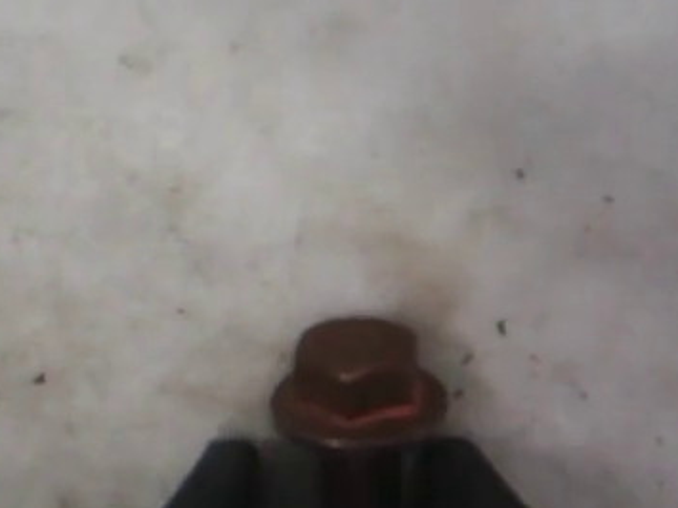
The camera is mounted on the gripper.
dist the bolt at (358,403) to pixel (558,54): 2 inches
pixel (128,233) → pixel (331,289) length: 1 inch
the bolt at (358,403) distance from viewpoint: 4 inches
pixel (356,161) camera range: 4 inches
